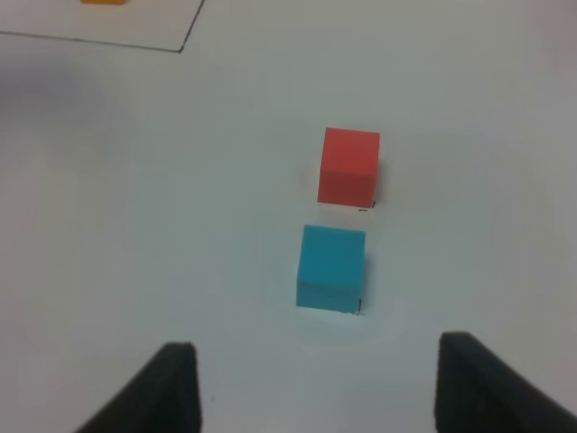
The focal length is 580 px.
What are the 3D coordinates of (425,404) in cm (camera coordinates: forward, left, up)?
(35.9, -8.4, -11.6)

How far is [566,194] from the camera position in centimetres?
45.5

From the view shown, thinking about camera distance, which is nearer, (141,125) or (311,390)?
(311,390)

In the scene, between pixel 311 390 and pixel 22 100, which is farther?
pixel 22 100

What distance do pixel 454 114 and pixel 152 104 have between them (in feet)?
0.85

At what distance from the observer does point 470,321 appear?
15.42 inches

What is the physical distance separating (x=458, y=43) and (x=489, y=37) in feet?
0.11

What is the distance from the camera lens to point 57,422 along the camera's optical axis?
0.287ft

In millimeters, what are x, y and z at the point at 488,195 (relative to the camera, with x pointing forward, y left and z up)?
(452, -155, 16)

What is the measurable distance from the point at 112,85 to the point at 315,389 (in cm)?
31.5

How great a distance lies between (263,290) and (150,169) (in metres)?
0.14

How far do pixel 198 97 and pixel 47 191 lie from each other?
0.15m

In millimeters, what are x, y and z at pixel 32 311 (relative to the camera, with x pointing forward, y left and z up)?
(390, 169, -63)

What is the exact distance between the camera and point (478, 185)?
0.46 m

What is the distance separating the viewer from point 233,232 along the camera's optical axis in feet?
1.40

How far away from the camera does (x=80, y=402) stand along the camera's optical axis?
0.304 feet

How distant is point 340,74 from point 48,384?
1.128 feet

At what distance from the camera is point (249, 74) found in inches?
20.57

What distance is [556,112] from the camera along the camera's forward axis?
0.51 m

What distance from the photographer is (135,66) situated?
525mm

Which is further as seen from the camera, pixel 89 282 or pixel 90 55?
pixel 90 55
